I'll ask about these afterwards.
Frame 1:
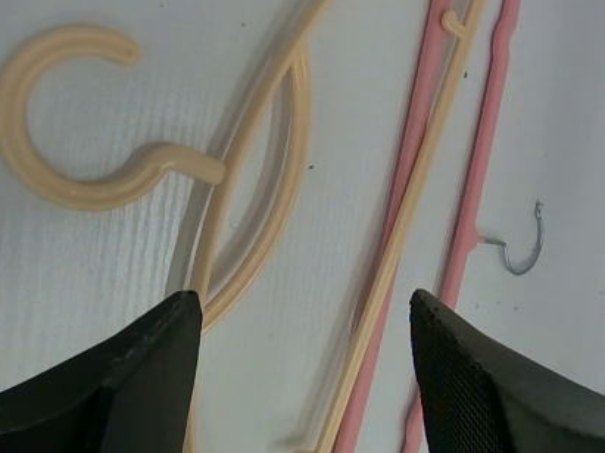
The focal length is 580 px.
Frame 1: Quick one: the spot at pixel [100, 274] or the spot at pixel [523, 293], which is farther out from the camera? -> the spot at pixel [523, 293]
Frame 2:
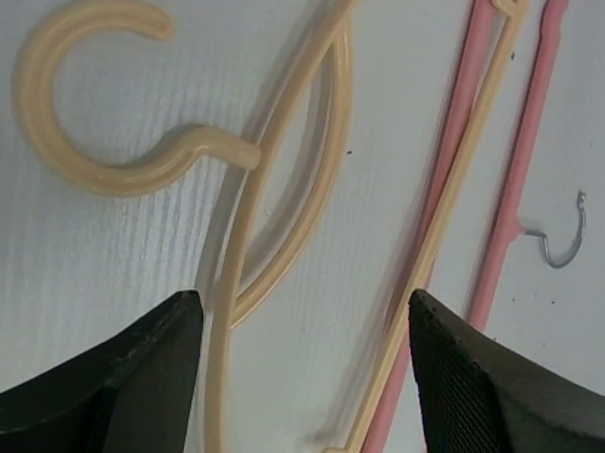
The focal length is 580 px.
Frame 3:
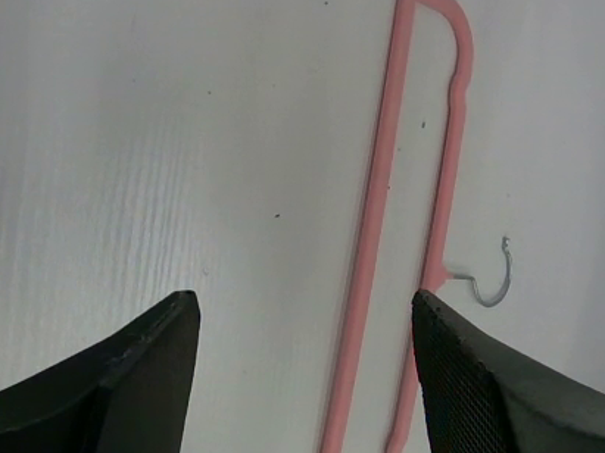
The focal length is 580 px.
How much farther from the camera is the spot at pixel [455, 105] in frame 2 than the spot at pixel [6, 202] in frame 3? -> 6.2 cm
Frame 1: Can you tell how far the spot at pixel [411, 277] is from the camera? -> approximately 33.0 cm
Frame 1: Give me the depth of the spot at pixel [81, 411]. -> approximately 7.6 cm
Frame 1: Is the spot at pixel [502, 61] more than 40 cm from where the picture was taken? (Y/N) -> N
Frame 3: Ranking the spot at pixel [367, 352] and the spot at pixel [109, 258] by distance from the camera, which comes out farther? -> the spot at pixel [367, 352]
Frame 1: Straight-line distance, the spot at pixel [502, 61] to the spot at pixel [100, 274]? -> approximately 25.4 cm
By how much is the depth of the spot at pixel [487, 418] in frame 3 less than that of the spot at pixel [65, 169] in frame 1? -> 12.1 cm
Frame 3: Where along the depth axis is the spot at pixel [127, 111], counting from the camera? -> approximately 25.0 cm
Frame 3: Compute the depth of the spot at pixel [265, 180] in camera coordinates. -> approximately 29.5 cm
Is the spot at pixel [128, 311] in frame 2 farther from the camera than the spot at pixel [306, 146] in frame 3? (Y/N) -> N
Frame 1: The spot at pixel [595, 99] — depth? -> approximately 41.3 cm
